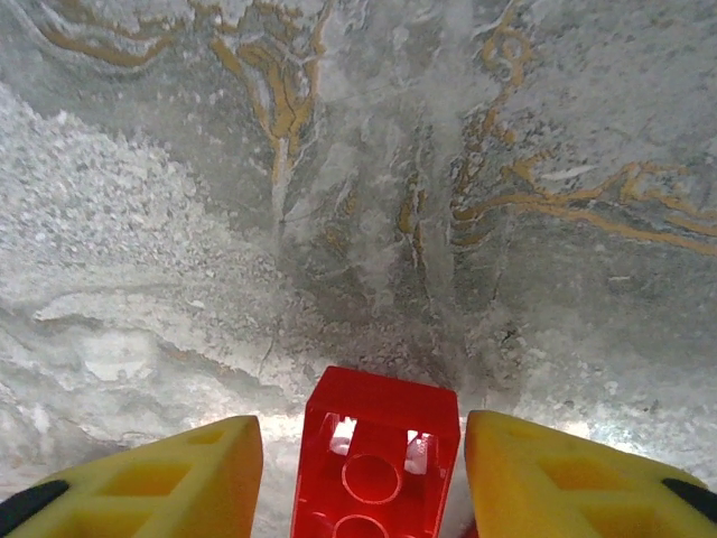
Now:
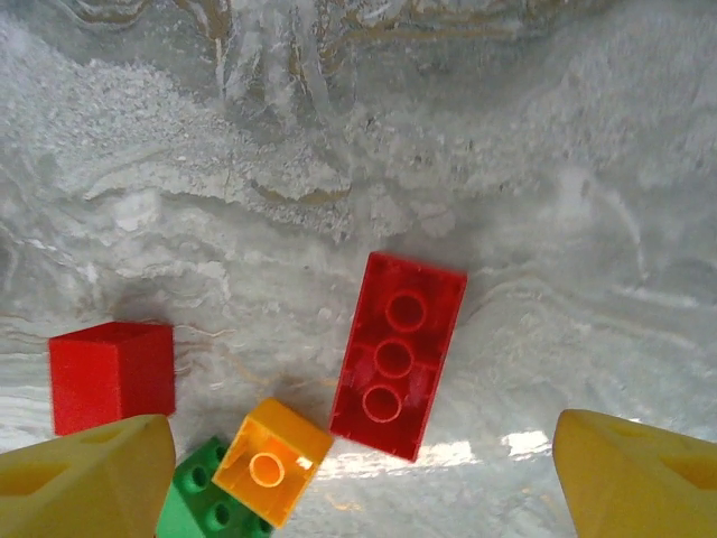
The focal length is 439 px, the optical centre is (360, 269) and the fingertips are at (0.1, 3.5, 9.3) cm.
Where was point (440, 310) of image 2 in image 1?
out of view
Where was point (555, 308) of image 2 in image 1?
out of view
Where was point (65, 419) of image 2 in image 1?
out of view
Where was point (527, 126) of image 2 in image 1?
out of view
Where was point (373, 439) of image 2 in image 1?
out of view
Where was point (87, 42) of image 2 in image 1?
[55, 80]
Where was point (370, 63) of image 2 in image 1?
[533, 249]
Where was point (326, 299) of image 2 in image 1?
out of view
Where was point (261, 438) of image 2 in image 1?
out of view
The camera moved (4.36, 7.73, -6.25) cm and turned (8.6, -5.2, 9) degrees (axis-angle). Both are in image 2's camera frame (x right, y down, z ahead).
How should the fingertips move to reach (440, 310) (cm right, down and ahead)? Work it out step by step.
Match in image 1: out of view, so can't triangulate
Depth by eye ≈ 14.1 cm
Right of the camera = (x - centre x) * depth / focal length = (440 - 360) * 14.1 / 439 = 2.6 cm
Down from the camera = (y - centre y) * depth / focal length = (310 - 269) * 14.1 / 439 = 1.3 cm
Offset = (right, down, depth) - fingertips = (2.6, 1.3, 14.1) - (0.1, 3.5, 9.3) = (2.5, -2.2, 4.8) cm
Between the fingers? no
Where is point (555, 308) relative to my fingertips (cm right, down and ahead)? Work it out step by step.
Match in image 1: out of view, so can't triangulate
Depth by eye ≈ 15.0 cm
Right of the camera = (x - centre x) * depth / focal length = (555 - 360) * 15.0 / 439 = 6.7 cm
Down from the camera = (y - centre y) * depth / focal length = (308 - 269) * 15.0 / 439 = 1.3 cm
Offset = (right, down, depth) - fingertips = (6.7, 1.3, 15.0) - (0.1, 3.5, 9.3) = (6.6, -2.2, 5.7) cm
Between the fingers? no
